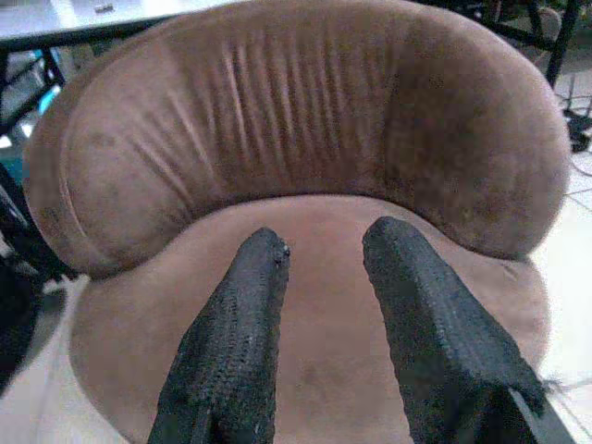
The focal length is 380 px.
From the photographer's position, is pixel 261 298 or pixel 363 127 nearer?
pixel 261 298

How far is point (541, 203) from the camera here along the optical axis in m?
0.559

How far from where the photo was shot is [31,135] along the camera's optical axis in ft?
2.066

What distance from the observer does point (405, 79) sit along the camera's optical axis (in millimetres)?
679

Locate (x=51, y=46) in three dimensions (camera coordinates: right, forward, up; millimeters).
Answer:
(-539, 826, 383)

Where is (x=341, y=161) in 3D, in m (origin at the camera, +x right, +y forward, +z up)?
(0.092, 0.781, 0.124)

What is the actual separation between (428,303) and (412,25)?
74.1 cm

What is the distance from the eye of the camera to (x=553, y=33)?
117.5 cm

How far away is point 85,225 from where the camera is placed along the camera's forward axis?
0.622m

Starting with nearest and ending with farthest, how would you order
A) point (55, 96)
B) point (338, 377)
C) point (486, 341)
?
point (486, 341)
point (338, 377)
point (55, 96)

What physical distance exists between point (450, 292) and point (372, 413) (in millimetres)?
460

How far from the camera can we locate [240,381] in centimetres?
5.8

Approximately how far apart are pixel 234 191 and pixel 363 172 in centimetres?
27.9

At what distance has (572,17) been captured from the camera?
3.302 feet

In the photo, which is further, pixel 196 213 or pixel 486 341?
pixel 196 213

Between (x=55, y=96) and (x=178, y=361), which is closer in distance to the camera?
(x=178, y=361)

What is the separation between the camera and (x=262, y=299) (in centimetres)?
7.2

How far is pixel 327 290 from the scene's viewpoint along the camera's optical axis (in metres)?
0.582

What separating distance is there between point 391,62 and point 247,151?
0.325 meters

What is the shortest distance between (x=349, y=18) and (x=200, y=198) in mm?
459

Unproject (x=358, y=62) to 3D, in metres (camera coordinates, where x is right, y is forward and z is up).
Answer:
(0.116, 0.713, 0.301)

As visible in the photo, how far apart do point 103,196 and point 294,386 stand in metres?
0.436

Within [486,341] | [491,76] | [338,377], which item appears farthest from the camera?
[491,76]
